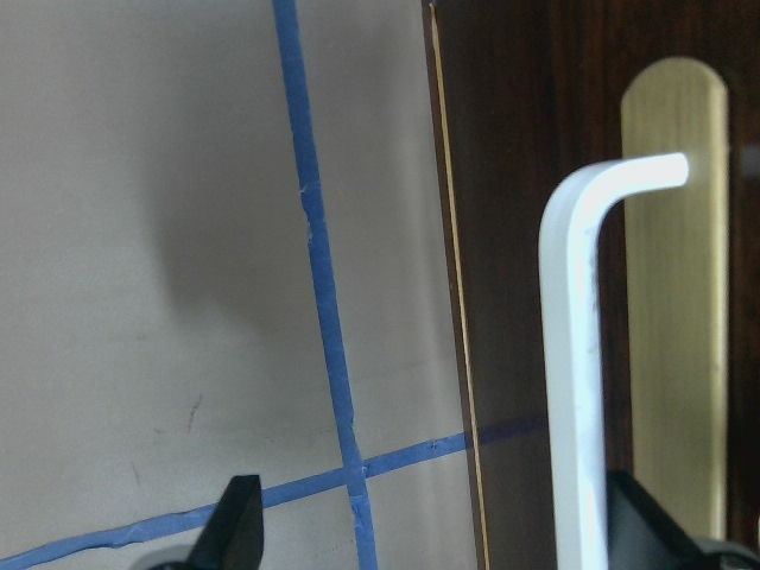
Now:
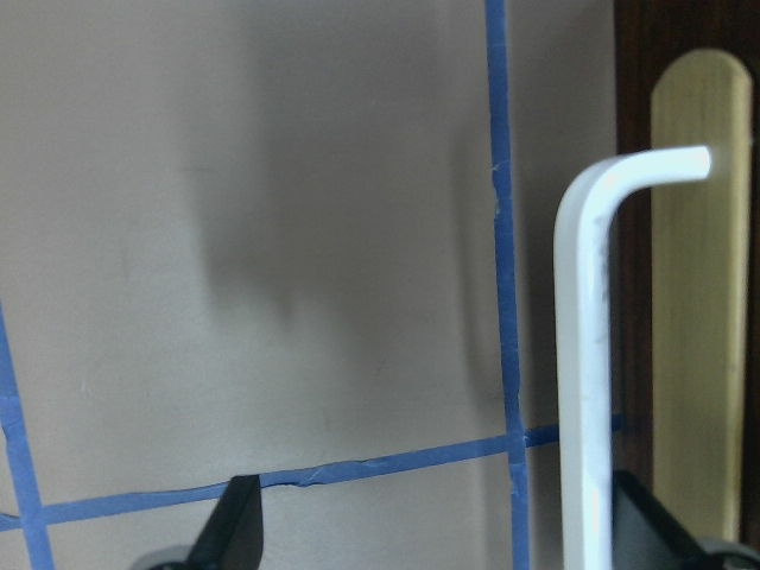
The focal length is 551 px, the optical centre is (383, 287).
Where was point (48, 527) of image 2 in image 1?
out of view
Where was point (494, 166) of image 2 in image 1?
[302, 188]
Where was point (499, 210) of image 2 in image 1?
[312, 235]
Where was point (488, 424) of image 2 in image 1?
[324, 458]
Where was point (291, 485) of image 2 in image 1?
[103, 547]
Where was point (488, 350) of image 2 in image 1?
[315, 382]
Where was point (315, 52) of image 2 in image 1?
[79, 74]
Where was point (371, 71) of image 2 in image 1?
[148, 92]
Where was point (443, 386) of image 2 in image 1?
[268, 424]
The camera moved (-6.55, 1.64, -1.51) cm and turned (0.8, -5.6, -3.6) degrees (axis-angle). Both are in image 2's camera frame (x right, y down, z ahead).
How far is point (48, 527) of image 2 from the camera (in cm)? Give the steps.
In image 1: out of view, so can't triangulate
Depth ≈ 26.3 cm
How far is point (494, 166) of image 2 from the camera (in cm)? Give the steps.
In image 1: (302, 188)
Lens distortion: small
Without the rotation = (302, 188) rotated by (-0.8, 5.6, 3.6) degrees = (363, 194)
Parallax in x = 363 - 494 = -131 px
Pixels from centre = 363 - 383 = -20 px
Depth = (focal length · move right - pixels from centre · move ahead) / parallax = (551 · (-6.55) - (-20) · (-1.51)) / (-131) = (-3609.05 - 30.2) / (-131) = -3639.25 / (-131) = 27.8 cm
